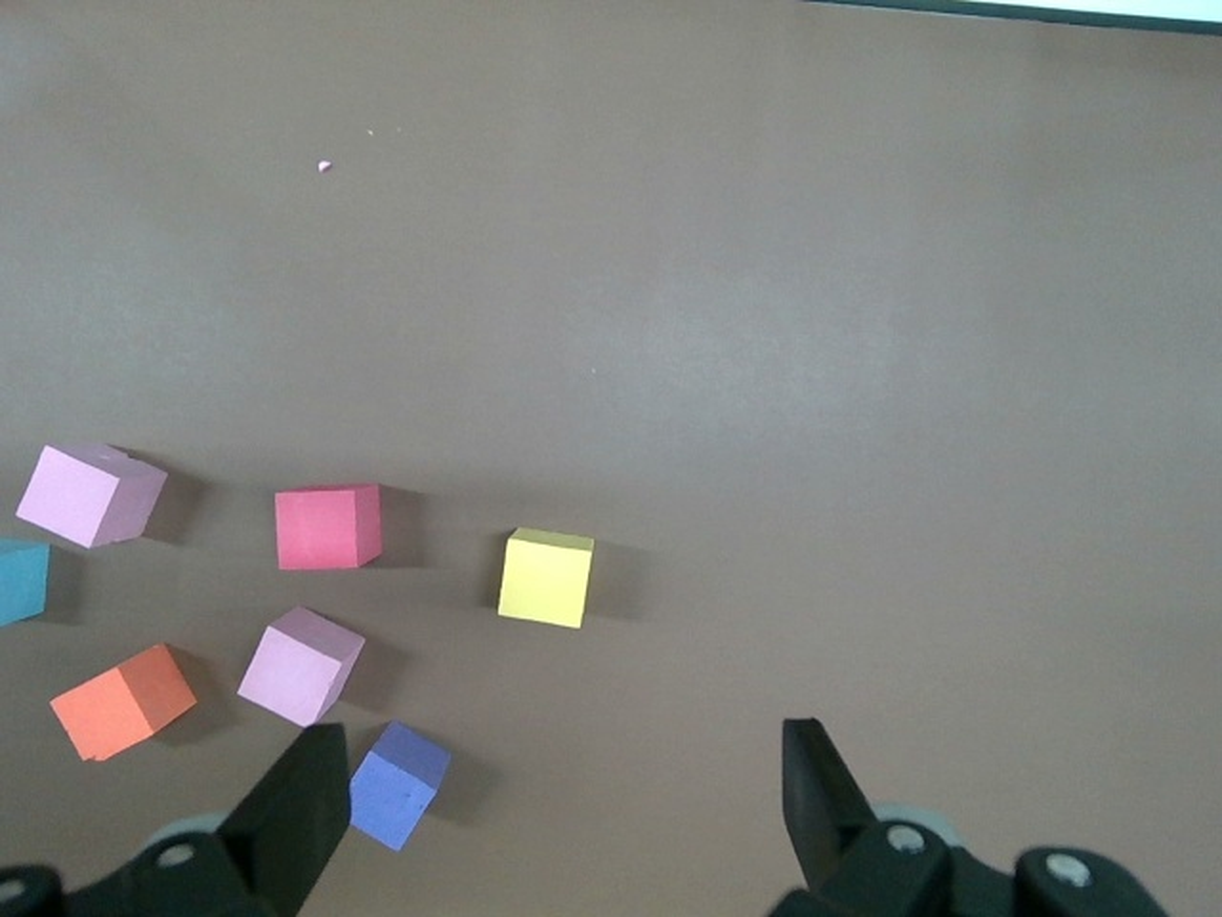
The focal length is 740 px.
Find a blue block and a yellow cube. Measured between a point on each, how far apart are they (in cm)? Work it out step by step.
Blue block: pixel (396, 782), depth ≈ 56.3 cm
Yellow cube: pixel (545, 581), depth ≈ 55.4 cm
Gap in the image plane ≈ 19.4 cm
Depth gap = 56.3 − 55.4 = 0.9 cm
Straight-line distance = √(gap in the image plane² + depth gap²) = √(19.4² + 0.9²) = 19.4 cm
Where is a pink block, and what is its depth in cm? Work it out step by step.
Location: (90, 495)
Edge pixels: (72, 539), (111, 448)
Apparent span = √((111 − 72)² + (539 − 448)²) = 99 px
Physical span ≈ 7.8 cm
Depth = focal length × physical span / apparent span = 740 × 7.8 / 99 = 58.3 cm
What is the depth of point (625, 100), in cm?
58.7
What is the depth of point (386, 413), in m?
0.60
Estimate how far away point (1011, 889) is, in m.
0.10
